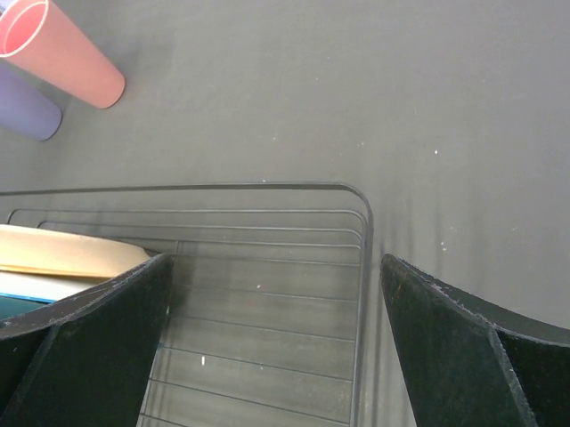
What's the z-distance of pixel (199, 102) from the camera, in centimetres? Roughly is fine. About 43cm from the camera.
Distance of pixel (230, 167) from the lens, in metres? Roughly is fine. It's roughly 0.39m from the lens.
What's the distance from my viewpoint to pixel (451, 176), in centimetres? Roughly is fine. Approximately 30cm.
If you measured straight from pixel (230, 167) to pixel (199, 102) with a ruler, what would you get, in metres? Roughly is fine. They're about 0.11m apart.
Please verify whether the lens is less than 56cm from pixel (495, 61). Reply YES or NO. YES
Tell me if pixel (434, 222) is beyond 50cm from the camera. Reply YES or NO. NO
